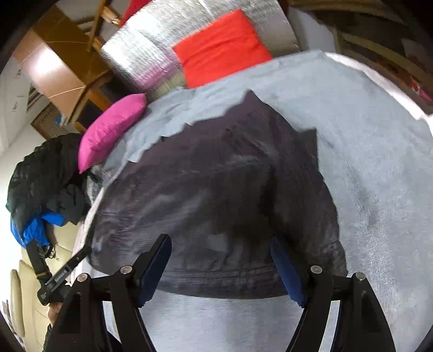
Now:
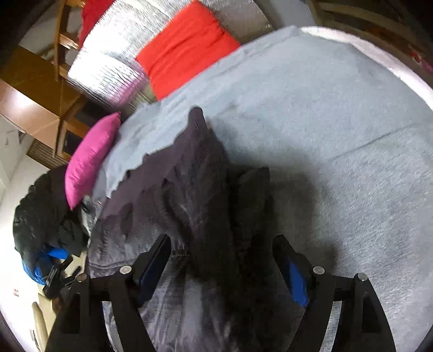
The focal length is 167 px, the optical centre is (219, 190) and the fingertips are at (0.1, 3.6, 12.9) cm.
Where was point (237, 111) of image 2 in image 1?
[278, 100]
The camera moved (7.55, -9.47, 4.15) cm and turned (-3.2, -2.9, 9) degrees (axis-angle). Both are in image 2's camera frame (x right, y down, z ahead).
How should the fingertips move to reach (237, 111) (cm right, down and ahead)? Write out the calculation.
In image 1: (278, 100)
Lens distortion: too large to triangulate
Depth ≈ 22.2 cm
Right of the camera ≈ 2.6 cm
Down from the camera ≈ -11.4 cm
From the fingertips = (right, down, depth) - fingertips = (2.6, -11.4, 22.2) - (0.1, 3.6, 12.9) = (2.5, -15.0, 9.3) cm
Between the fingers? no
